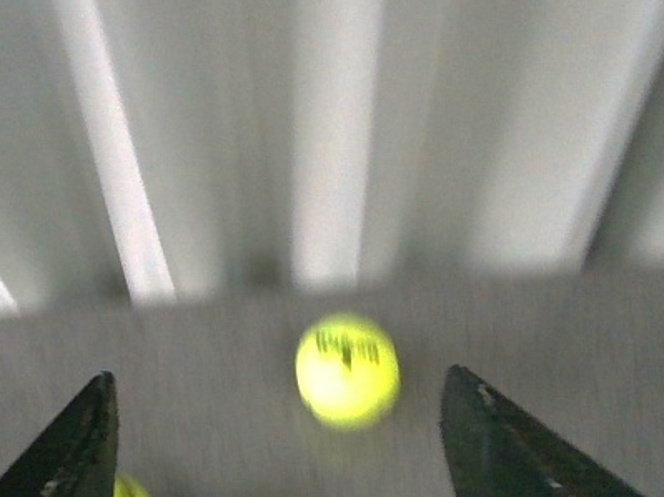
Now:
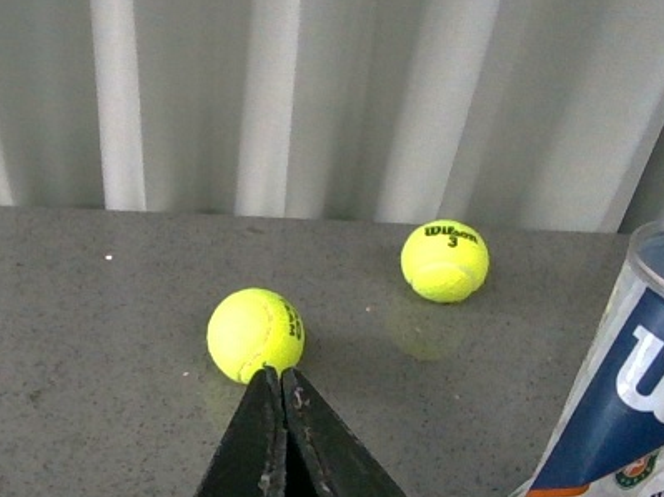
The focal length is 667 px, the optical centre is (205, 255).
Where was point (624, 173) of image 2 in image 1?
[575, 220]
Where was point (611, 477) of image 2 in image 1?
out of view
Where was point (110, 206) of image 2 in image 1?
out of view
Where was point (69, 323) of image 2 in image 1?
out of view
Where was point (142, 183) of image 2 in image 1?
[5, 290]
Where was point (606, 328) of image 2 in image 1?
out of view
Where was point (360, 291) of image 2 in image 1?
[255, 411]
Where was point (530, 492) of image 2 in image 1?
out of view
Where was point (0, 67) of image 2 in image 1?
out of view
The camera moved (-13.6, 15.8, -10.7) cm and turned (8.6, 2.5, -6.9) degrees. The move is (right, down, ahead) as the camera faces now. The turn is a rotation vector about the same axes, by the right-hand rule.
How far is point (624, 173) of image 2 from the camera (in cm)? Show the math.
In image 1: (575, 220)
Lens distortion: small
Corrected for the turn = (575, 220) rotated by (-8.6, -2.5, 6.9) degrees = (536, 362)
Parallax in y = 362 - 173 = 189 px
Pixels from centre = 362 - 255 = 107 px
Depth = (focal length * move down - pixels from centre * move ahead) / parallax = (667 * 15.8 - 107 * (-10.7)) / 189 = (10538.6 - (-1144.9)) / 189 = 11683.5 / 189 = 61.8 cm
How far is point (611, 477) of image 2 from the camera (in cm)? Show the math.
In image 1: out of view, so can't triangulate
Depth by eye ~ 27.5 cm
